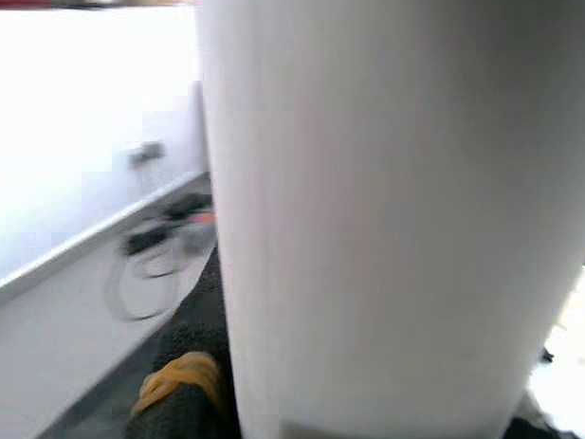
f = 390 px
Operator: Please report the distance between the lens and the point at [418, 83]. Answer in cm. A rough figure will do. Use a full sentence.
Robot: Judging by eye, the point at [418, 83] is 5 centimeters from the camera.
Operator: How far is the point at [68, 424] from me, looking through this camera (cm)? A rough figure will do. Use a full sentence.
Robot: Judging by eye, the point at [68, 424] is 23 centimeters from the camera.
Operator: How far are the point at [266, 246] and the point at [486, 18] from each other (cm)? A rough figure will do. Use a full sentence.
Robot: The Euclidean distance from the point at [266, 246] to the point at [486, 18] measures 5 centimeters.
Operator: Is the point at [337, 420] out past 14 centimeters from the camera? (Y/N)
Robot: N.
